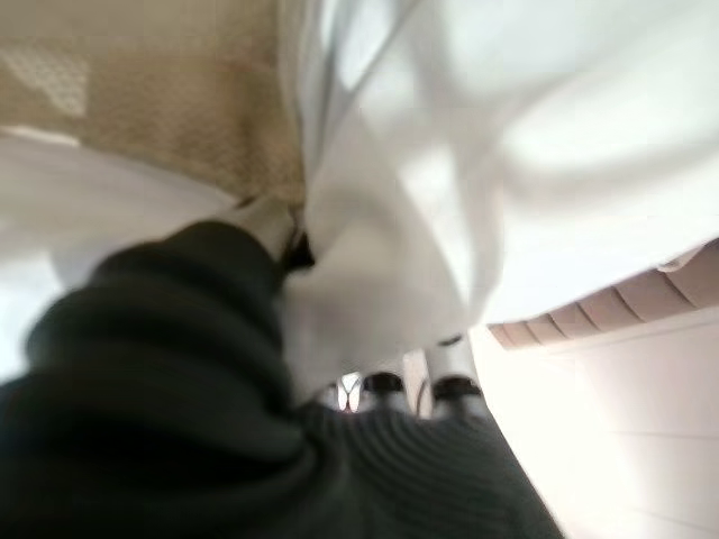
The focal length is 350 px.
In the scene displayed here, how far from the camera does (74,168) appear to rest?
13.2cm

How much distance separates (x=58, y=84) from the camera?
5.20 inches
